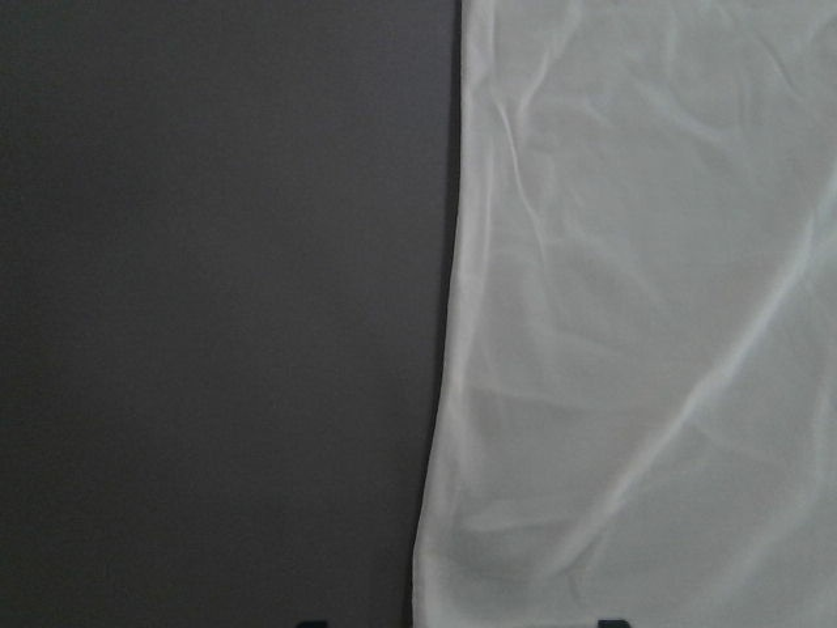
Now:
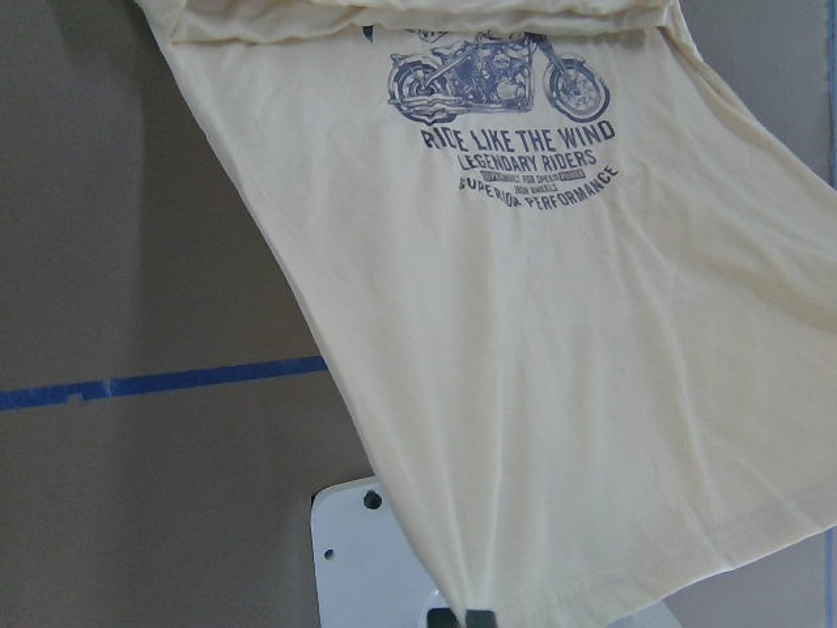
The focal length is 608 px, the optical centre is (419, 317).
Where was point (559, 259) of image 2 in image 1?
out of view
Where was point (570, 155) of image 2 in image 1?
out of view
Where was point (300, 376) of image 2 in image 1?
out of view
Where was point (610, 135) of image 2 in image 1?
out of view
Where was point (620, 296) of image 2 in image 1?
out of view
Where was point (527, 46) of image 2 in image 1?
out of view
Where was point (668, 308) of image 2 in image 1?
out of view
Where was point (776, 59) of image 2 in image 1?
out of view
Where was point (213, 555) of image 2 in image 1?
out of view
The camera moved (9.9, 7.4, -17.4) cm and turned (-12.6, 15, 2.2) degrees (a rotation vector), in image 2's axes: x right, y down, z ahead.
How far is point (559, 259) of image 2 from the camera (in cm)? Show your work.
In image 1: out of view, so can't triangulate
Depth by eye ≈ 39.1 cm
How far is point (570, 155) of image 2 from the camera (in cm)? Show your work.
In image 1: out of view, so can't triangulate
Depth by eye ≈ 41.5 cm
